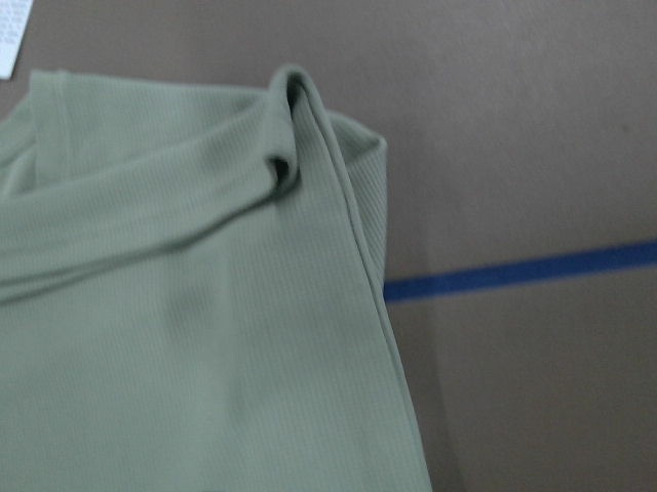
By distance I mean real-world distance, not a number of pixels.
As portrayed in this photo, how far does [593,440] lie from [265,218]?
6.42 inches

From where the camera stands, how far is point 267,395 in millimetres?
210

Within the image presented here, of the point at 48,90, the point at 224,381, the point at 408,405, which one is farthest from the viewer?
the point at 48,90

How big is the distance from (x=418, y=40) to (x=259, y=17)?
0.273 feet

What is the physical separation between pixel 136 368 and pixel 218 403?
0.048 metres

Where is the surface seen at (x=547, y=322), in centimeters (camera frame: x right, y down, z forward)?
(8.8, 3.2, 19.2)

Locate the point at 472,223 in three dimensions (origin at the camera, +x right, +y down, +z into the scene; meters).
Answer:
(0.061, -0.009, 0.203)

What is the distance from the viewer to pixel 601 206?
0.191m

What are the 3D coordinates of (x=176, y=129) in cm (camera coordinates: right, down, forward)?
(-8.0, -6.0, 24.6)

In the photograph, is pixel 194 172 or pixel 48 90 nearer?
pixel 194 172

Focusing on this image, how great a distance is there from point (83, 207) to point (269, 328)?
0.126 metres

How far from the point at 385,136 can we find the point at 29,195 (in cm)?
20.0

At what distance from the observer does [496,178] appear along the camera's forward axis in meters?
0.203

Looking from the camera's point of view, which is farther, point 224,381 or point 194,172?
point 194,172

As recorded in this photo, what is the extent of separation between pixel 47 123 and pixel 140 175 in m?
0.070

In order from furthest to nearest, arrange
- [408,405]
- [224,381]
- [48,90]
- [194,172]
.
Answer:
[48,90] → [194,172] → [224,381] → [408,405]

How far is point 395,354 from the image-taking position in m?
0.200

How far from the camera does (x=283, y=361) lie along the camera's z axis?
209 millimetres

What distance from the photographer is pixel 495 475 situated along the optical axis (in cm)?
19.1

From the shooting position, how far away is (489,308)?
198 mm

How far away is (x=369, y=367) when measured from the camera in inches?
7.97

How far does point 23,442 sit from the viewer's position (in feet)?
0.812
